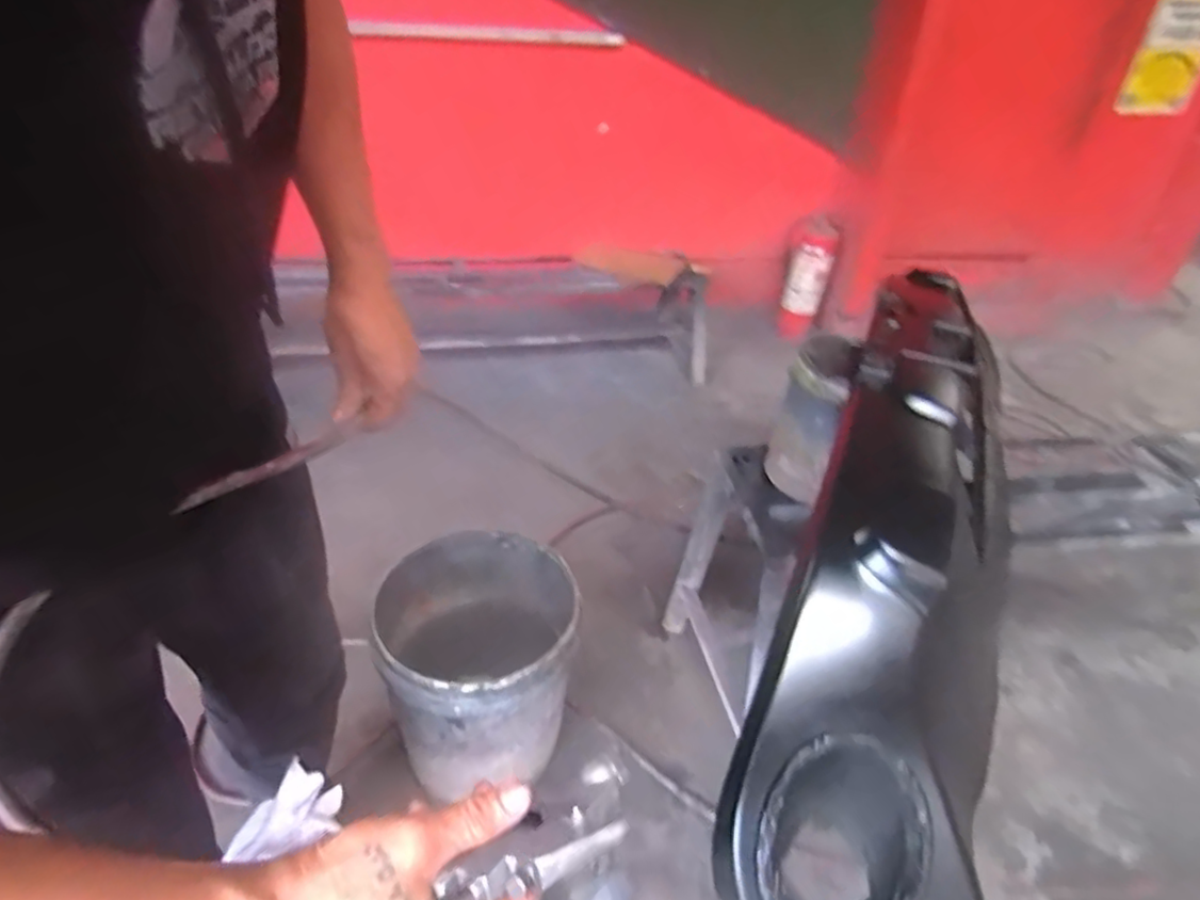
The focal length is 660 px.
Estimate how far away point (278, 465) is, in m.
0.519
